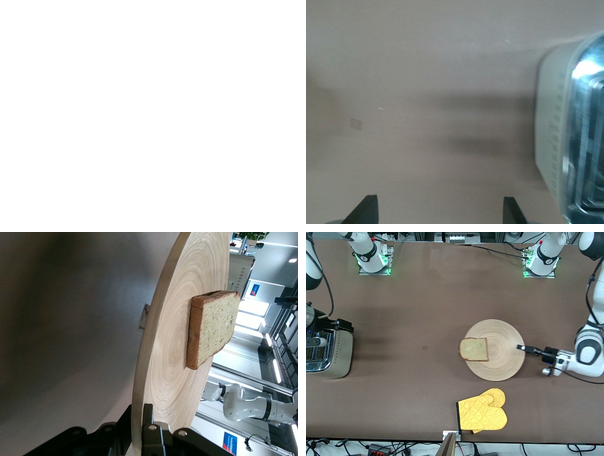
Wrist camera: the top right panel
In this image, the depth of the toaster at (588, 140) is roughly 9.4 inches.
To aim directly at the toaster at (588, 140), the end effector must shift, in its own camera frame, up.
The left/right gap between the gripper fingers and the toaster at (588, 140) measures 6.3 inches to the right.
